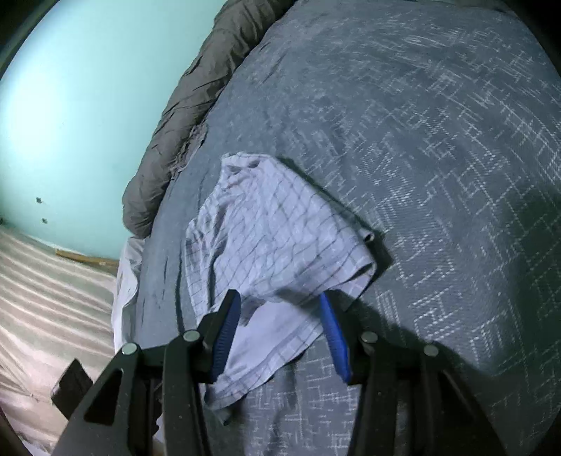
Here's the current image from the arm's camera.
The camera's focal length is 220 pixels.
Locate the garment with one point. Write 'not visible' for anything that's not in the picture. column 276, row 239
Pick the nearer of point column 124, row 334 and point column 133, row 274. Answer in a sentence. Between point column 124, row 334 and point column 133, row 274, the one that comes first in depth is point column 124, row 334.
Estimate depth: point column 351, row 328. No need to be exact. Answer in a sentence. The z-distance from the camera to point column 351, row 328 is 81 mm.
